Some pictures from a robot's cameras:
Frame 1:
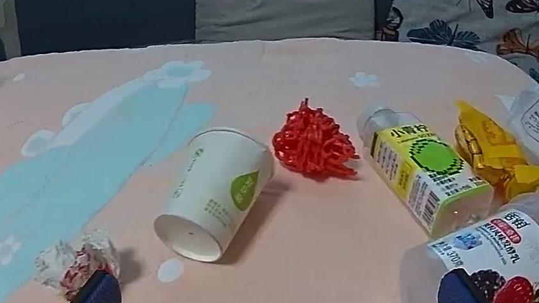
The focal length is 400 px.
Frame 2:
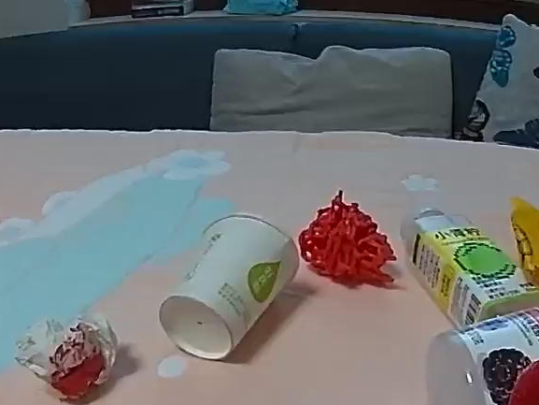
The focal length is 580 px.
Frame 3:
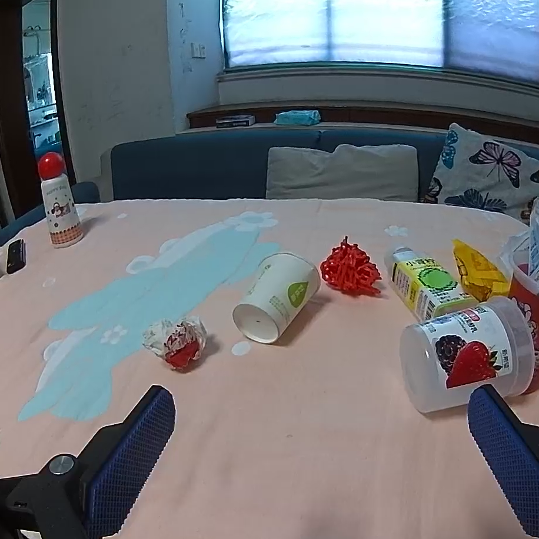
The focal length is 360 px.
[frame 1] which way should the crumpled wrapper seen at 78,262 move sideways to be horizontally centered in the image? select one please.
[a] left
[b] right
b
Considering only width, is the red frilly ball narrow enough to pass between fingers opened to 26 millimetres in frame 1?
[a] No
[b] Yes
a
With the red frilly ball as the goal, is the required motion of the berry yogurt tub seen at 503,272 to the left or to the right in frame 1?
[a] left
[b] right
a
